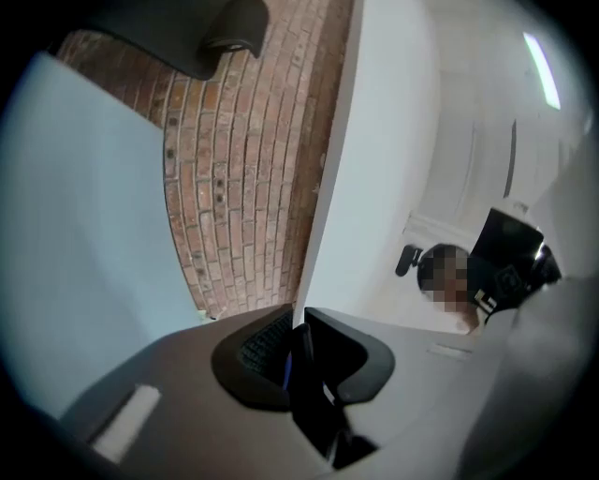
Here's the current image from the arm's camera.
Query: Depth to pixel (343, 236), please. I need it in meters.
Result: 0.812 meters
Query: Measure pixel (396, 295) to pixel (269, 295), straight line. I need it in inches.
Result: 77.4 inches
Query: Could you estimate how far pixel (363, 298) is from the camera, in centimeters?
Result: 173.9 centimeters
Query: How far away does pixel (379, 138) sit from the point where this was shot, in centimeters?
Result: 61.5 centimeters
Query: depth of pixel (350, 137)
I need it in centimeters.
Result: 52.5 centimeters
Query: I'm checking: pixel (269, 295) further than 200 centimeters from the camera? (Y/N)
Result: N
